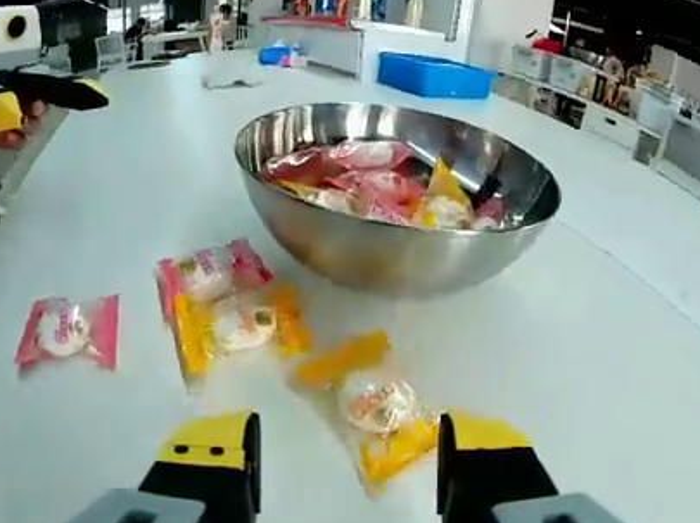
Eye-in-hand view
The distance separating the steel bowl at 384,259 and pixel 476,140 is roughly 17.1 centimeters.
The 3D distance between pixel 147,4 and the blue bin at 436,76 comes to 694.2 centimeters.
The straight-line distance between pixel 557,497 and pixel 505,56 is 316.6 centimeters.
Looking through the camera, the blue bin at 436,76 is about 76.7 centimeters away.
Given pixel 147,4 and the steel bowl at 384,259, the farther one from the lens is pixel 147,4.
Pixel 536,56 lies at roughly 206.6 centimeters from the camera.
